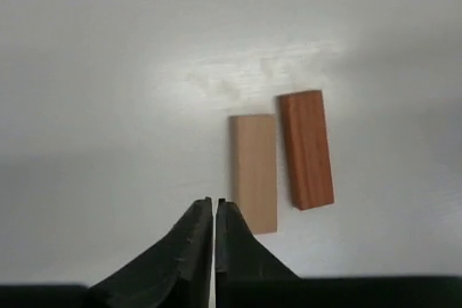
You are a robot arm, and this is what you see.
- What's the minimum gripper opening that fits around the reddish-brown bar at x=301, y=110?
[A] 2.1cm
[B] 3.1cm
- [B] 3.1cm
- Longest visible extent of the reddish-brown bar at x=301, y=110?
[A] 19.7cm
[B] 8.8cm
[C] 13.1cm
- [B] 8.8cm
